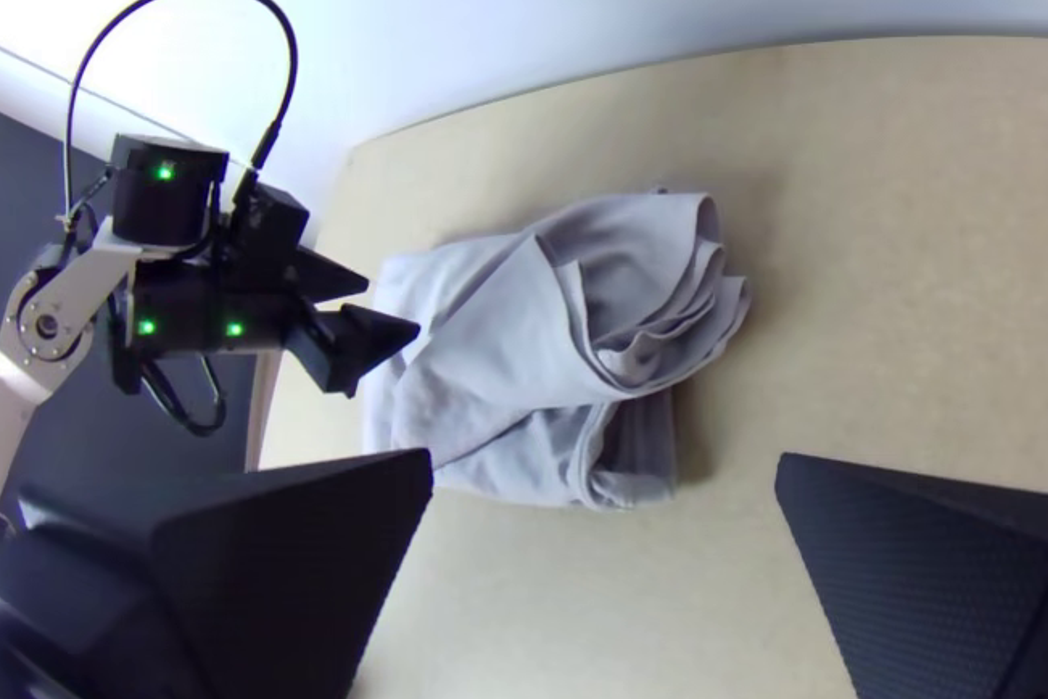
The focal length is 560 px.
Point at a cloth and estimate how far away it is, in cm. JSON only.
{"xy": [578, 310], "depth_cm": 28.2}
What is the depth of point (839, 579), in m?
0.080
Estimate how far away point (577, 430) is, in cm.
31.9
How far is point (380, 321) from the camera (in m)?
0.333
